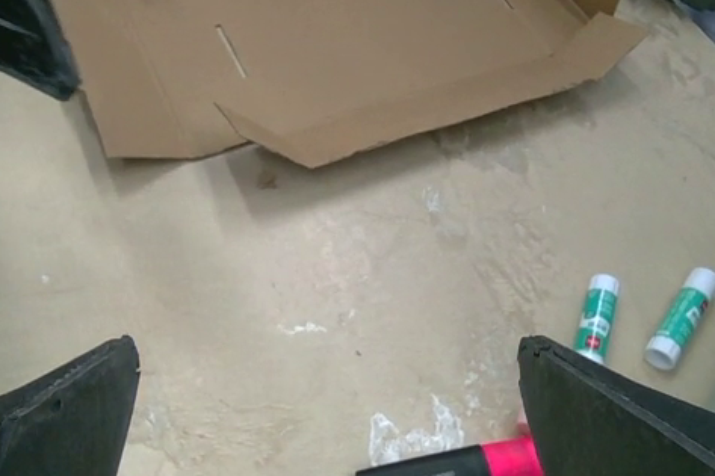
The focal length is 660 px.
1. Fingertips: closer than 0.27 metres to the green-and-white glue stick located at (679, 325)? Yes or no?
no
